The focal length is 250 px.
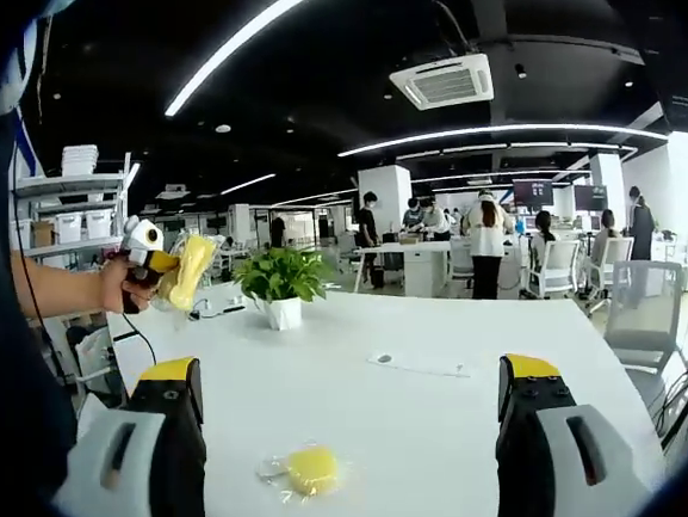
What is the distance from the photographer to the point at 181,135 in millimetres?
2793

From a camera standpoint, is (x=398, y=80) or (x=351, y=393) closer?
(x=351, y=393)

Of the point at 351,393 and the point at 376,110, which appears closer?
the point at 351,393

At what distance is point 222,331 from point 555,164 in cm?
718.7

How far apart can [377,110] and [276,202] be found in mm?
3460

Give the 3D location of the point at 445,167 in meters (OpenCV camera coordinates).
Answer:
(2.470, -2.207, 5.503)

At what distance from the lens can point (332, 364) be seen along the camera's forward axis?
2.163 feet

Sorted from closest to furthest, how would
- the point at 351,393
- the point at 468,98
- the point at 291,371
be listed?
the point at 351,393
the point at 291,371
the point at 468,98

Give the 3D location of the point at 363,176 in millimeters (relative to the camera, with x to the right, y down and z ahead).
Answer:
(437, -1905, 5597)

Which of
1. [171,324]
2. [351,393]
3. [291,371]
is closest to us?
[351,393]

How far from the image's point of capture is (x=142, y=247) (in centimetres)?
32.2

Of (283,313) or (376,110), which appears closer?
(283,313)

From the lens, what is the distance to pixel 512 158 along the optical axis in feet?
15.653

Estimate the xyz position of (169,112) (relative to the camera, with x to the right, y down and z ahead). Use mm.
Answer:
(-1972, -1609, 1957)

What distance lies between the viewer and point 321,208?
5717 mm

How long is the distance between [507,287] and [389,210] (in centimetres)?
336.3

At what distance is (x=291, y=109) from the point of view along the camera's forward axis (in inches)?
109.06

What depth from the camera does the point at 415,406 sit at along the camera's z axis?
441 mm

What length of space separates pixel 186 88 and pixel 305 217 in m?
4.171

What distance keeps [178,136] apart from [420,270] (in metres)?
3.984

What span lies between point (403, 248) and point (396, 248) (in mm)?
125

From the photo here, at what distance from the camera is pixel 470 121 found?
3131mm

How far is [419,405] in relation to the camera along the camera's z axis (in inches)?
17.40
